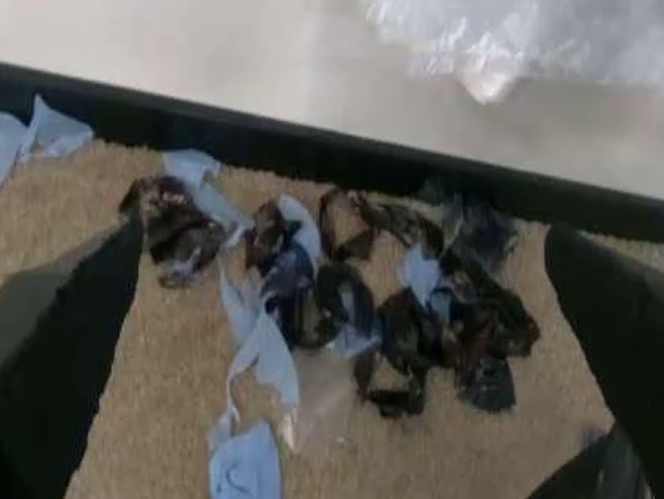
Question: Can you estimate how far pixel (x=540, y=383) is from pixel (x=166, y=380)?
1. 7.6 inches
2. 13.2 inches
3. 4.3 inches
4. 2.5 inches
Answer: 2.

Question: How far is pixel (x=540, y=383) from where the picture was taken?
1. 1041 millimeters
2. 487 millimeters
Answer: 2.

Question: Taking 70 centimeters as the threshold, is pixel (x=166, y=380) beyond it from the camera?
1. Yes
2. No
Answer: 2.

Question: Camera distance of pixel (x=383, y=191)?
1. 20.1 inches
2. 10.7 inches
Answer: 1.

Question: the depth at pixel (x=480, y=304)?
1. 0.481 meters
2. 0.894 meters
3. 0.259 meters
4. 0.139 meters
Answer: 1.

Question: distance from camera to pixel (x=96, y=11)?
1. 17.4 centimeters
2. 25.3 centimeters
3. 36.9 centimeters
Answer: 3.

